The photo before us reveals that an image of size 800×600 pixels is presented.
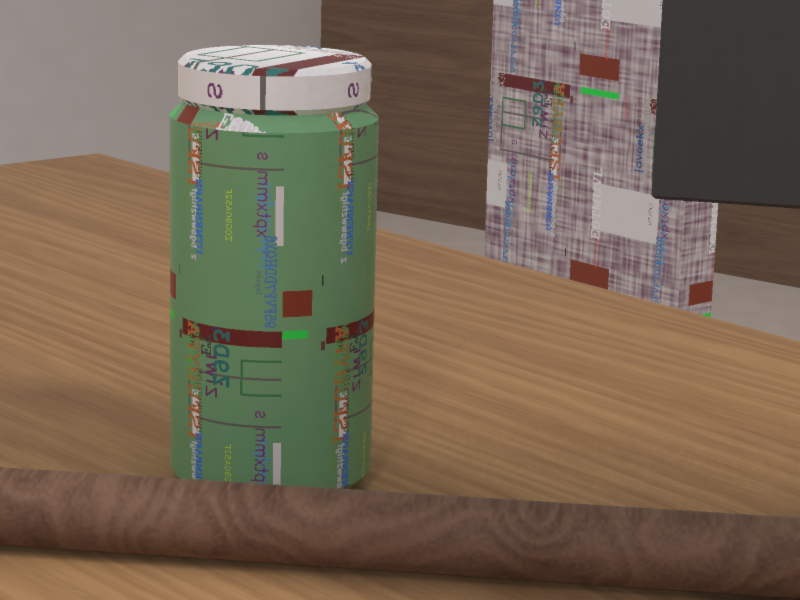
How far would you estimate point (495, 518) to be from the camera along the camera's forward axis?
0.632 metres

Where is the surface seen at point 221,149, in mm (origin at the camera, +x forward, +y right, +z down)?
(669, -58, -49)

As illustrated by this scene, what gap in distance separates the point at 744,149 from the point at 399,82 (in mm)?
3728

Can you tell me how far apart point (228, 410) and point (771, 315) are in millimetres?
2952

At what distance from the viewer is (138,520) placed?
0.641 m

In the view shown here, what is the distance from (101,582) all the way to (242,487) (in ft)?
0.172

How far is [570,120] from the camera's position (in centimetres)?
227.0

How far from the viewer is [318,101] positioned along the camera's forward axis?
66.8cm

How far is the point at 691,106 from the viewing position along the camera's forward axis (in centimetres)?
52.7

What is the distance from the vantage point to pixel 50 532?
2.119ft

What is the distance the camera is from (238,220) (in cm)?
67.2

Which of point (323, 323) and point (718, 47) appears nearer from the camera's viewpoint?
point (718, 47)

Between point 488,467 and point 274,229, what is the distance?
13.5 cm

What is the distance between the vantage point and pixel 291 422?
2.261 ft

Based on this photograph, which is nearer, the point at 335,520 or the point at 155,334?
the point at 335,520

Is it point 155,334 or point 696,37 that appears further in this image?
point 155,334

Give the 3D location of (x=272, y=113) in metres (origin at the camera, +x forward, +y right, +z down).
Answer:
(0.666, -0.041, -0.061)

